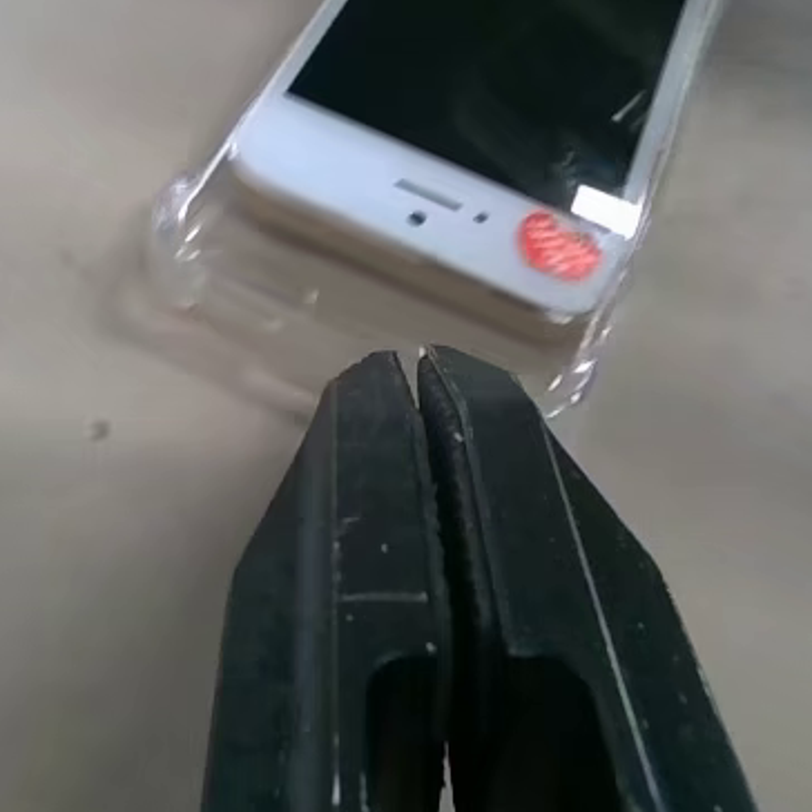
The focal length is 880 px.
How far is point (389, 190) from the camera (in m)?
0.117
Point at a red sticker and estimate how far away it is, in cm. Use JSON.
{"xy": [563, 242], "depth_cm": 11.6}
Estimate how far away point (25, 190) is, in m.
0.115
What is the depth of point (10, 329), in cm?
10.3
